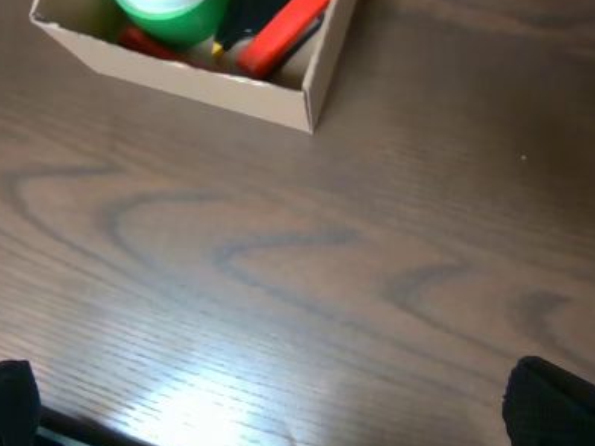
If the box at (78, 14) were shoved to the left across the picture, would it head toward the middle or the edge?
The edge.

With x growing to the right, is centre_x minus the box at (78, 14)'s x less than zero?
No.

